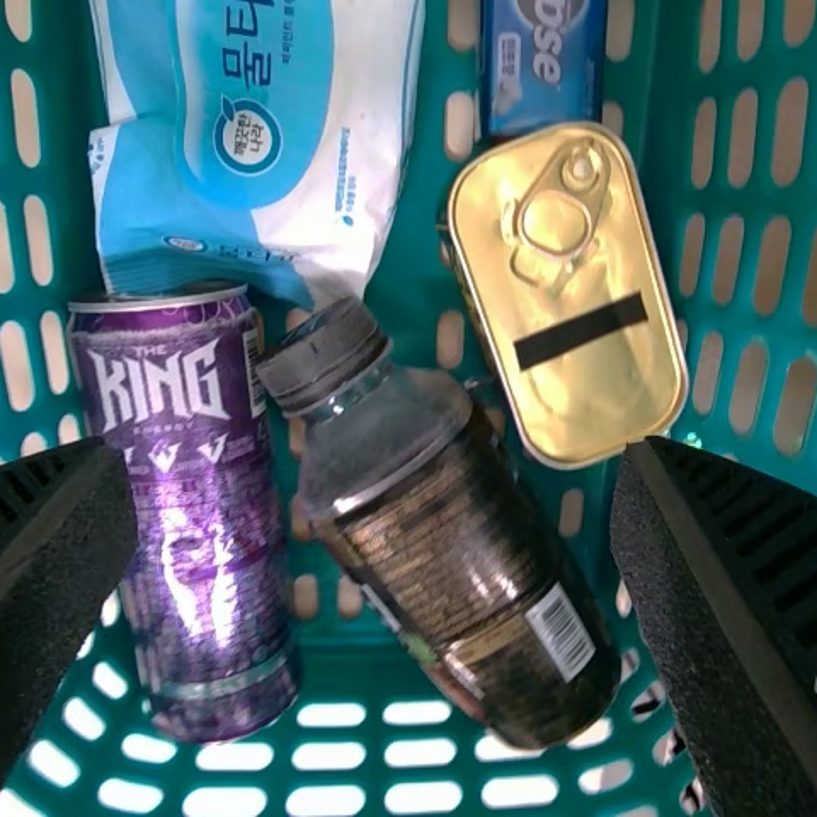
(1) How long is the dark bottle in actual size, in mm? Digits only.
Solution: 164
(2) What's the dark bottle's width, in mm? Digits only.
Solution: 57
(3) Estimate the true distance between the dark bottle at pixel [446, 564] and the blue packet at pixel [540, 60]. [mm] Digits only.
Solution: 156
